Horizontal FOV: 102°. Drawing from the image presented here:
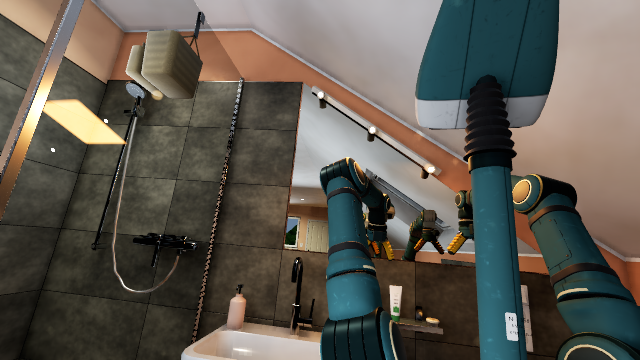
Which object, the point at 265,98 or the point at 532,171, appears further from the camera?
the point at 265,98

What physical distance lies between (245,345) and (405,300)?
0.67 m

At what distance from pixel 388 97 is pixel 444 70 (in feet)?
2.74

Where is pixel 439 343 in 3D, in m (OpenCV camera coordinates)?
(0.485, 0.663, 1.061)

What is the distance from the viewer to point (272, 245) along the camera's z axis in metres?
1.23

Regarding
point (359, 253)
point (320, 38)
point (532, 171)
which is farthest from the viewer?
point (320, 38)

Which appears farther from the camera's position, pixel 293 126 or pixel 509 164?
pixel 293 126

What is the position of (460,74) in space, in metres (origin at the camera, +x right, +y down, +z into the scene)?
(0.234, -0.176, 0.436)

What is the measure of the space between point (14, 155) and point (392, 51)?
3.506 feet

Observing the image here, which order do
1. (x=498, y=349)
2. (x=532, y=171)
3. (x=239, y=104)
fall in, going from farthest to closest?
(x=239, y=104)
(x=532, y=171)
(x=498, y=349)

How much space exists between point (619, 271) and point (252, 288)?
5.038 feet

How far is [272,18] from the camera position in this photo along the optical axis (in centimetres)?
133.9

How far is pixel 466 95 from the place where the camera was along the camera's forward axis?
44.8 centimetres

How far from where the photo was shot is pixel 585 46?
0.58 m

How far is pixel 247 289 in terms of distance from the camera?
1196mm

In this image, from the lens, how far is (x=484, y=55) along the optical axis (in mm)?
416

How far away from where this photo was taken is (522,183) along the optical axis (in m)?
0.62

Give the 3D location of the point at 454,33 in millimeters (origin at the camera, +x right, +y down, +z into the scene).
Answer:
(213, -232, 414)

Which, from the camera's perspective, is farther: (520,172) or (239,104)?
(239,104)

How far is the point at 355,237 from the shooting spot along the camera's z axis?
0.49 metres

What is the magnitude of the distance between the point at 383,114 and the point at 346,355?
1.18 metres

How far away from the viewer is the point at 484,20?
0.40 meters

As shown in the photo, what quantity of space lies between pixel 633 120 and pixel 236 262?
1.41m
